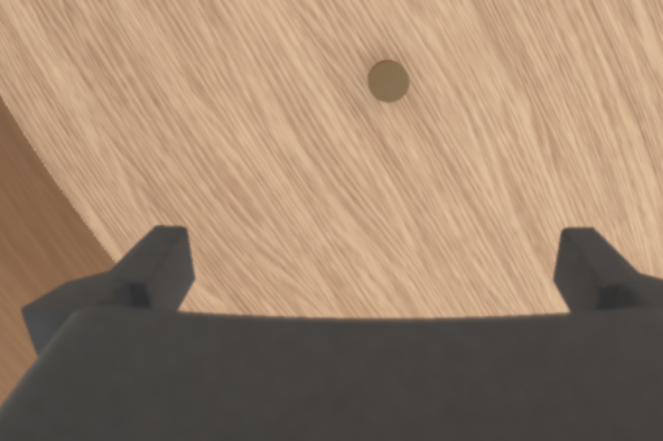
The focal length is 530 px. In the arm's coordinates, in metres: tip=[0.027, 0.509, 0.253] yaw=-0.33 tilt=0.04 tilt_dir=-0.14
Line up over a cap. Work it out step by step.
Cap: pixel (388, 81)
Where the gripper would land: (360, 77)
Offset right in the image ≈ 0.020 m
Offset up in the image ≈ 0.000 m
Image right, in the arm's axes = (cos(yaw), sin(yaw)) = (cos(-0.33), sin(-0.33)) = (0.946, -0.324)
Image up, in the arm's axes = (-sin(yaw), cos(yaw)) = (0.324, 0.946)
Move = offset right · image right + offset up · image up = 0.020 · (0.946, -0.324) + 0.000 · (0.324, 0.946) = (0.019, -0.006) m
New position = tip + move = (0.027, 0.509) + (0.019, -0.006) = (0.046, 0.503) m
Distance to move = √(0.019² + (-0.006)²) = 0.01992 m
Lined up already (within 0.02 m)? 0.01992 < 0.02, so yes
